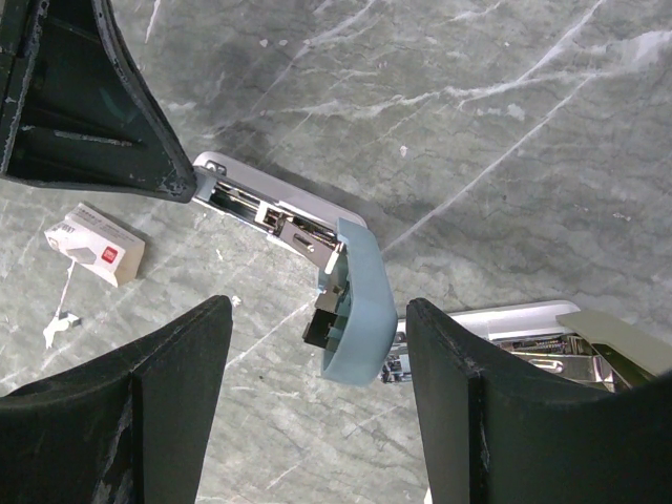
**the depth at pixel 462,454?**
9 centimeters

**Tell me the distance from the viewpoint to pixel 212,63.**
25 centimeters

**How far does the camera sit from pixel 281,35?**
23 centimeters

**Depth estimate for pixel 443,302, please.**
24 centimeters

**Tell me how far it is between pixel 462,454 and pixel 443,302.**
16 centimeters

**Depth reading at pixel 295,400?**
28 centimeters

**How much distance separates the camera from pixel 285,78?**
24 centimeters

